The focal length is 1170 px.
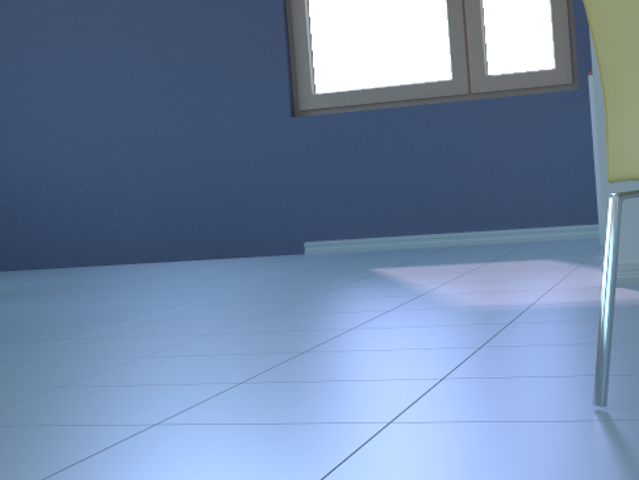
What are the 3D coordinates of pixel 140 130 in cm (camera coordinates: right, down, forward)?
(-97, -59, 632)

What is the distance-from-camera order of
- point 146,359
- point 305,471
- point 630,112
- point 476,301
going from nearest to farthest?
point 305,471, point 630,112, point 146,359, point 476,301

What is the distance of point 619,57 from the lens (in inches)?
64.3

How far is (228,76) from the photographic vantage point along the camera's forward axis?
613 cm

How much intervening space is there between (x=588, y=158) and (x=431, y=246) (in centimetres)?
88

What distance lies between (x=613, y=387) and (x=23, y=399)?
3.57 feet

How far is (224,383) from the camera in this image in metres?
2.21

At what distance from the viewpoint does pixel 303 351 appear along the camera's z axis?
255 centimetres

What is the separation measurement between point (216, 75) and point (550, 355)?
4.19 m

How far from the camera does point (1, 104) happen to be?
658 cm

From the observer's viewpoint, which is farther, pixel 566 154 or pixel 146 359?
pixel 566 154

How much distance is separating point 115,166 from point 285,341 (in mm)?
3839

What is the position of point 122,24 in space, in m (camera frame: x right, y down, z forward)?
(-1.06, -1.17, 6.30)

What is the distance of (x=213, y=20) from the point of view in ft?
20.1

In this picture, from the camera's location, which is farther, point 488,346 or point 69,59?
point 69,59

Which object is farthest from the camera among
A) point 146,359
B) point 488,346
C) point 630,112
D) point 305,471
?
point 146,359

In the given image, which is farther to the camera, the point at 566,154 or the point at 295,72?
the point at 295,72

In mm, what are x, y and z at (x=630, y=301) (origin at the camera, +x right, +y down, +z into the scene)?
(793, 157, 2968)

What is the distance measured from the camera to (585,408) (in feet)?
5.67

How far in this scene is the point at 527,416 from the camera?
1.71 meters

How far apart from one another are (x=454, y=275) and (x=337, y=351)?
1.68 m

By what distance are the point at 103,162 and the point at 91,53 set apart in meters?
0.60

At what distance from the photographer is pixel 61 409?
2.07 metres
